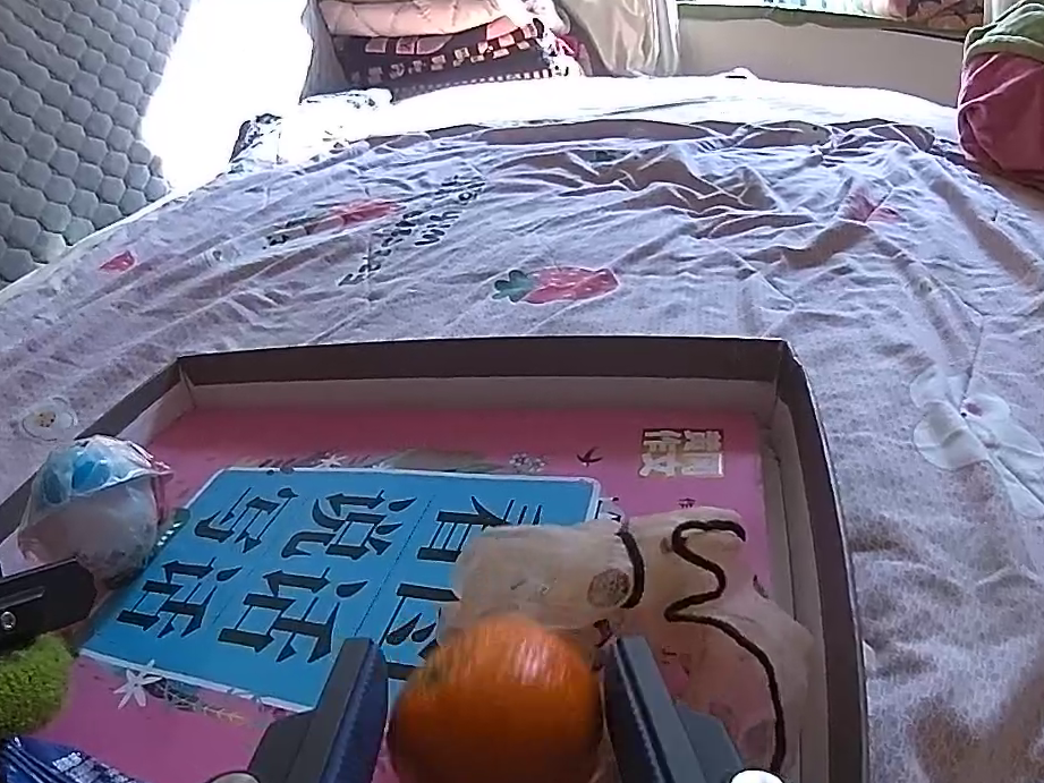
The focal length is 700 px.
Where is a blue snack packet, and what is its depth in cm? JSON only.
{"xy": [64, 782], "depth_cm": 10.7}
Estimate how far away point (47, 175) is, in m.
0.79
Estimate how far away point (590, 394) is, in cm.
28.9
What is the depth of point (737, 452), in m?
0.25
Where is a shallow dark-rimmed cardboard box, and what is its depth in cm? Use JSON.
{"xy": [554, 373], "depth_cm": 29.3}
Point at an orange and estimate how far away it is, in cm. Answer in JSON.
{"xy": [498, 721], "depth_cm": 9.8}
